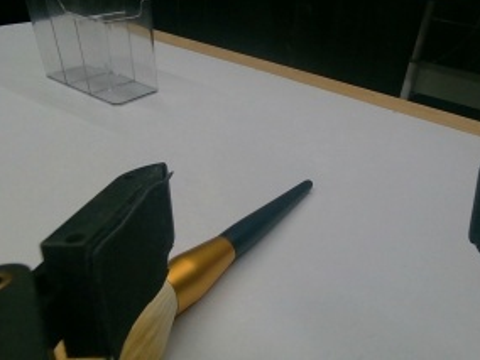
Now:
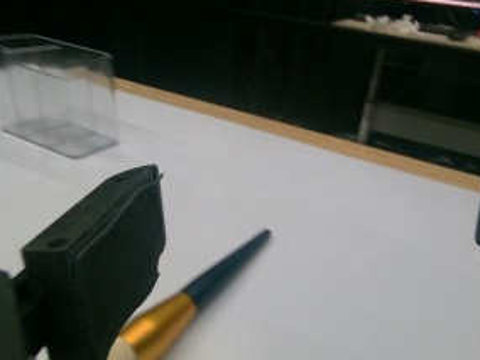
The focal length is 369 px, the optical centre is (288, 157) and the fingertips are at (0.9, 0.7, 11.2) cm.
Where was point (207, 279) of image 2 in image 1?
[247, 225]
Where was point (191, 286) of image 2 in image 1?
[232, 231]
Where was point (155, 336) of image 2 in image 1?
[194, 278]
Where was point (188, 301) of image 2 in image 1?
[227, 246]
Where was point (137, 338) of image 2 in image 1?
[177, 278]
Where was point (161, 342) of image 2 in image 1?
[200, 283]
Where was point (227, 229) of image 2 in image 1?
[267, 178]
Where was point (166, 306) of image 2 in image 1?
[206, 249]
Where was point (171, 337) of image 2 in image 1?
[210, 279]
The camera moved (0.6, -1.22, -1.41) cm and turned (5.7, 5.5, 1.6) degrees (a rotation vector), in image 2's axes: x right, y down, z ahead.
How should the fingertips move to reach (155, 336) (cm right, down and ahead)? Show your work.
Match in image 1: (194, 278)
Lens distortion: small, but the point shifts too little to triangulate reliably
Depth ≈ 18.9 cm
Right of the camera ≈ -6.9 cm
Down from the camera ≈ 9.3 cm
Offset = (right, down, depth) − fingertips = (-6.9, 9.3, 18.9) − (0.9, 0.7, 11.2) = (-7.8, 8.6, 7.7) cm
Would closing now pinch that exact spot? no
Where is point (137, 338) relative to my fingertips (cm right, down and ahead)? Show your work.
Match in image 1: (177, 278)
Lens distortion: small, but the point shifts too little to triangulate reliably
Depth ≈ 18.3 cm
Right of the camera = (x − centre x) × depth ÷ focal length = (137 − 288) × 18.3 ÷ 369 = -7.5 cm
Down from the camera = (y − centre y) × depth ÷ focal length = (338 − 157) × 18.3 ÷ 369 = 9.0 cm
Offset = (right, down, depth) − fingertips = (-7.5, 9.0, 18.3) − (0.9, 0.7, 11.2) = (-8.4, 8.3, 7.1) cm
Would closing now pinch that exact spot? no
